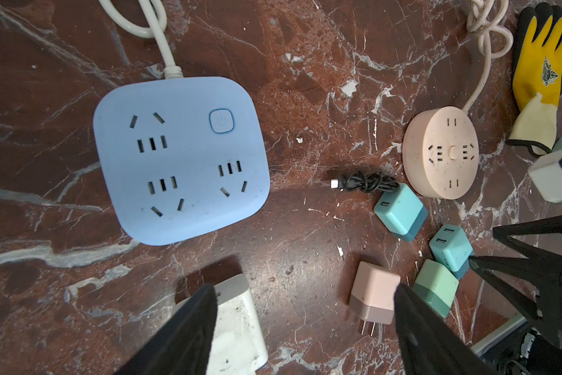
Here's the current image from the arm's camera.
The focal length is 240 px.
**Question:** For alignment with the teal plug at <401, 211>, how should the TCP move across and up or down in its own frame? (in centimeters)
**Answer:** Right 9.9 cm, down 6.2 cm.

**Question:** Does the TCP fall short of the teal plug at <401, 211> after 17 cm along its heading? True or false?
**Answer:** False.

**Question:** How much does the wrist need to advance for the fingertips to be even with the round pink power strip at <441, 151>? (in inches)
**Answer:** 7.0 in.

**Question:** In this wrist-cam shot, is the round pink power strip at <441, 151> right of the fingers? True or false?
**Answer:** True.

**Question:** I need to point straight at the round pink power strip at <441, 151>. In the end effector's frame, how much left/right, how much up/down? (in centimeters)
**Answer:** Right 15.3 cm, down 2.0 cm.

